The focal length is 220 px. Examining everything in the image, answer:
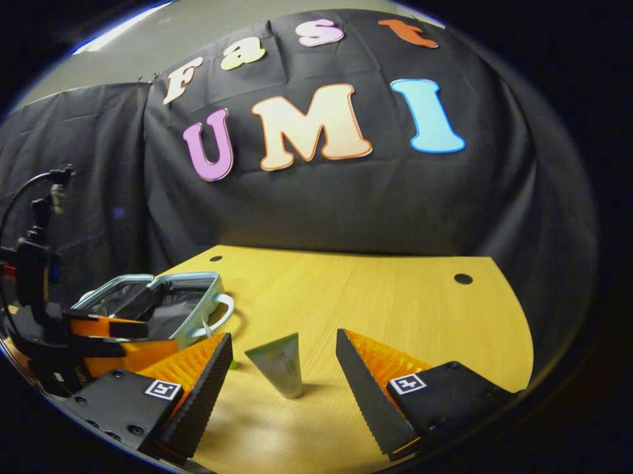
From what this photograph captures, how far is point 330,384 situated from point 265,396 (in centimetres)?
9.9

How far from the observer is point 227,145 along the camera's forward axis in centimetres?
68.4

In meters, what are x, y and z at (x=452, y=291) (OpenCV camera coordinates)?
(0.331, 0.139, 0.417)

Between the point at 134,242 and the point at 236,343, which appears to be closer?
the point at 236,343

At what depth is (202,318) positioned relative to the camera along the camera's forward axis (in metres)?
0.36

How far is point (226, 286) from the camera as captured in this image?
1.862ft

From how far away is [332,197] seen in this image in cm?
65.8

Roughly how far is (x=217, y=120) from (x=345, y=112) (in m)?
0.49

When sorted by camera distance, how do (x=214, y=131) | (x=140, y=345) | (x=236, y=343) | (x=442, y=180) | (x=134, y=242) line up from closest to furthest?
(x=140, y=345), (x=236, y=343), (x=442, y=180), (x=214, y=131), (x=134, y=242)

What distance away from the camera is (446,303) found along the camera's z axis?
1.254 feet

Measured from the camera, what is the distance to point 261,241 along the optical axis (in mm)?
814

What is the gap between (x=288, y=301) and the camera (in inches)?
18.89

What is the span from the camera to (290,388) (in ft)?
0.65

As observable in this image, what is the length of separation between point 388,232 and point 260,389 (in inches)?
22.73

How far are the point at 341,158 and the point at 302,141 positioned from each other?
0.14 m

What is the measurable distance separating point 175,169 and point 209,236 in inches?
16.83

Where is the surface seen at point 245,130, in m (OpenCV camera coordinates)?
(-0.243, -0.452, 0.659)

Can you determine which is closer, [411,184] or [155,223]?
[411,184]

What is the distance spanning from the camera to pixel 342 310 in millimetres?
426

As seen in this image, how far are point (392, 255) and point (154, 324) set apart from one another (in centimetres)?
71.4

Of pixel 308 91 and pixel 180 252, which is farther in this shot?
pixel 180 252

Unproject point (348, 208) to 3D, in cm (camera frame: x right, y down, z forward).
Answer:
(10.1, -10.1, 65.4)

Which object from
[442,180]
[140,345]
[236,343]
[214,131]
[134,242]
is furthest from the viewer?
[134,242]
